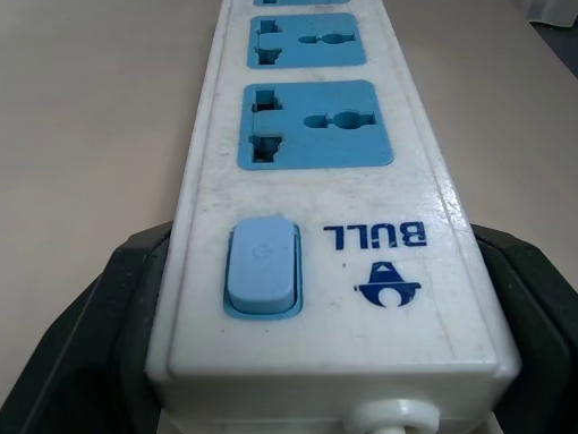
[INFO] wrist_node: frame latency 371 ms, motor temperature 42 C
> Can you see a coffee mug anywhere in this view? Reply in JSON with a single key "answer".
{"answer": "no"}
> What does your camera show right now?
A white power strip with blue sockets and a blue switch lies on a plain light brownish surface, with dark gripper fingers on either side of it.
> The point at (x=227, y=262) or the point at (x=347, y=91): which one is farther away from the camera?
point at (x=347, y=91)
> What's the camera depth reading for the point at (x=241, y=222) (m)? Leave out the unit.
0.077
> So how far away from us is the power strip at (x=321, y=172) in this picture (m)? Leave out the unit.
0.090
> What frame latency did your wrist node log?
371 ms
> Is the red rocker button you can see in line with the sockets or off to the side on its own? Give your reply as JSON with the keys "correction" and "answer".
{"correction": "The button is blue, not red.", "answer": "It is on the same white housing, near the end of the strip, past the nearest socket."}
